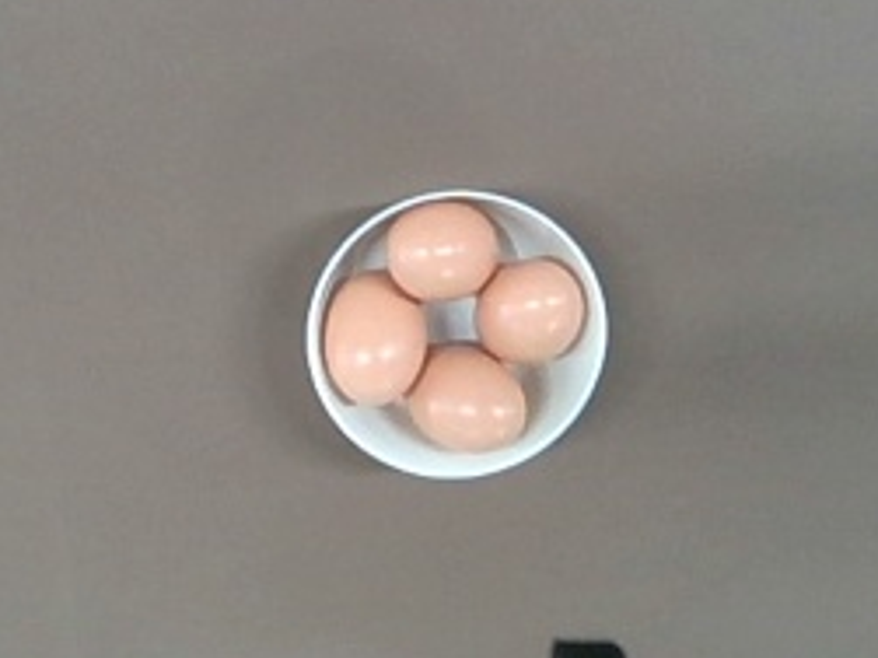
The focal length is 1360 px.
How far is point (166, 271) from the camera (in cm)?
58.2
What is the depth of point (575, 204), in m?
0.576
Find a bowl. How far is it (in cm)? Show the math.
Location: (561, 383)
Edges: (306, 334), (606, 334)
Size in the image = 606 − 306 = 300 px
Physical size ≈ 12.1 cm
Distance from the camera = focal length × physical size / size in the image = 1360 × 12.1 / 300 = 54.9 cm
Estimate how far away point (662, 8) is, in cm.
56.2
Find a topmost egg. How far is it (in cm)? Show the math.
Location: (442, 243)
Edges: (390, 250), (498, 250)
Size in the image = 498 − 390 = 108 px
Physical size ≈ 4.2 cm
Distance from the camera = focal length × physical size / size in the image = 1360 × 4.2 / 108 = 52.9 cm
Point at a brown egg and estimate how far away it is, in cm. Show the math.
Location: (466, 407)
Edges: (411, 397), (522, 397)
Size in the image = 522 − 411 = 111 px
Physical size ≈ 4.4 cm
Distance from the camera = focal length × physical size / size in the image = 1360 × 4.4 / 111 = 53.9 cm
